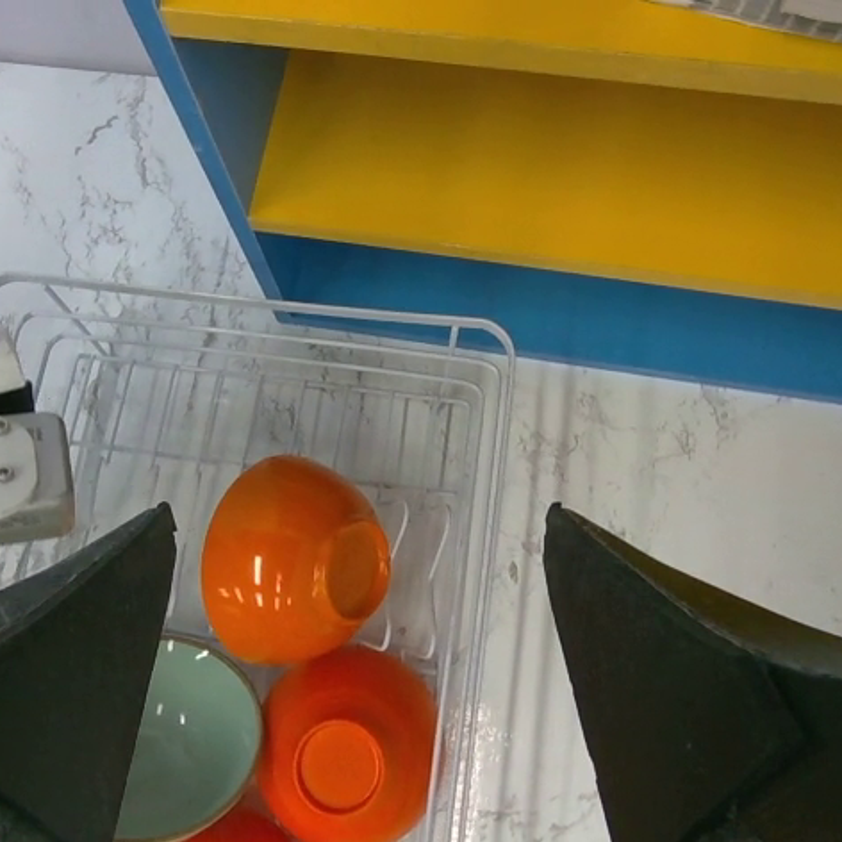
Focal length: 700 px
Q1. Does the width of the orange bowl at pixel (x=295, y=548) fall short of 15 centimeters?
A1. Yep.

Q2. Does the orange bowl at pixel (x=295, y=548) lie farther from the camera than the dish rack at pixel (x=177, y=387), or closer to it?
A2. closer

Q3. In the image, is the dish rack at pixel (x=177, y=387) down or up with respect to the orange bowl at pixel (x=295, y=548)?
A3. up

